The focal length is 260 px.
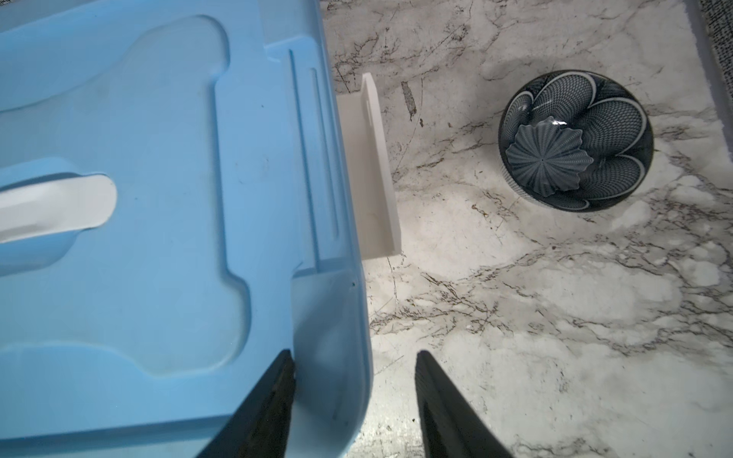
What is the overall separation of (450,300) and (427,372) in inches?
7.78

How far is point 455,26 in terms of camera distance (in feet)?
0.975

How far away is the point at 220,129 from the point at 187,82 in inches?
1.30

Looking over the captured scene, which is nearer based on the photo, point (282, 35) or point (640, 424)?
point (282, 35)

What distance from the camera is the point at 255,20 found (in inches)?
5.02

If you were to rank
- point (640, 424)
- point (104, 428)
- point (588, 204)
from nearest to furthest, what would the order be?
point (104, 428) < point (588, 204) < point (640, 424)

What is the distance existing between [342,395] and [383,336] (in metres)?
0.198

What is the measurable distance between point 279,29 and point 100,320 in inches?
5.85

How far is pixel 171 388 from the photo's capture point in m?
0.107

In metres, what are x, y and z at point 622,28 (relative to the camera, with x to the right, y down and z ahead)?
(0.282, -0.188, 0.270)

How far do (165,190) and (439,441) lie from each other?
14.4cm

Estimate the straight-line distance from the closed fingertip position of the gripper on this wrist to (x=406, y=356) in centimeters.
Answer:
19.1

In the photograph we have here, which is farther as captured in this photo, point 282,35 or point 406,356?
point 406,356

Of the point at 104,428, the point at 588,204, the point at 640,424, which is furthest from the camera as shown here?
the point at 640,424

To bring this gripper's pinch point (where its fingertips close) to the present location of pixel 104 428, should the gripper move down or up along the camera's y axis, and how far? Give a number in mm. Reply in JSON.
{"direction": "down", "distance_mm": 32}

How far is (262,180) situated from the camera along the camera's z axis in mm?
114

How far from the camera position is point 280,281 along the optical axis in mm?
106

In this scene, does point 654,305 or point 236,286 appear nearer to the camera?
point 236,286

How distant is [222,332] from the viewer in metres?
0.107

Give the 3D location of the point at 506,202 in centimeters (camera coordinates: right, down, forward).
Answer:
(15.6, -1.7, 26.5)

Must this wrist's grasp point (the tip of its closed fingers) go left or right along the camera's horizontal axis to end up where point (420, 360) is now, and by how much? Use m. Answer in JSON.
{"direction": "right", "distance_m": 0.024}

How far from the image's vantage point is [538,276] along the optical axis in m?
0.252

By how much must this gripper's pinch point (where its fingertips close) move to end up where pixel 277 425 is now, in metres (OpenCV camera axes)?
(-0.022, 0.006, -0.019)

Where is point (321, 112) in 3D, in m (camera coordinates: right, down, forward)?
(-0.014, -0.041, 0.104)

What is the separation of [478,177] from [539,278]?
11.0cm

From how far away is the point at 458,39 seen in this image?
0.967ft

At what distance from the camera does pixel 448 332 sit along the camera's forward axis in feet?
0.846
